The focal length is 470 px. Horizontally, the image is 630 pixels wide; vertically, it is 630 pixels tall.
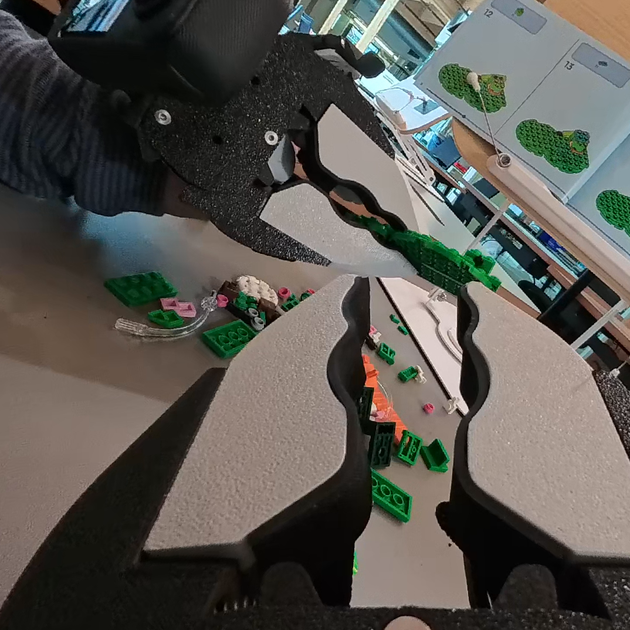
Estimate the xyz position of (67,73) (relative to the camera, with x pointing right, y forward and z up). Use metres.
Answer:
(-0.103, 0.234, 0.105)

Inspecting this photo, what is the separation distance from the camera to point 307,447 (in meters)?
0.078

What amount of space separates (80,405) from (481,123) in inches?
15.06

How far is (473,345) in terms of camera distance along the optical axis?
0.094 m

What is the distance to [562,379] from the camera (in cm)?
8.3

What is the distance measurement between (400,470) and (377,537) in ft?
0.180

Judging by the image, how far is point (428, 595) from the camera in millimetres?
198

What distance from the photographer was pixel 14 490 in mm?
152

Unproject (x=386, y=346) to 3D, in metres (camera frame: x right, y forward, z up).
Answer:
(0.058, 0.361, -0.025)

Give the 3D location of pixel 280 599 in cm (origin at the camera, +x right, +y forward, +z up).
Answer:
(-0.3, 5.8, -3.4)

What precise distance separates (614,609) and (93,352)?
19.9 cm

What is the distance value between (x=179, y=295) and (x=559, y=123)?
34.2 cm

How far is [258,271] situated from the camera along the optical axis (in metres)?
0.344

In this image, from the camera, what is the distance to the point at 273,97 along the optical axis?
21.5 centimetres

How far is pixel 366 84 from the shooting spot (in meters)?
3.962

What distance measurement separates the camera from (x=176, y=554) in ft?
0.217

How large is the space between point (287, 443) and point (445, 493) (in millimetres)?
217
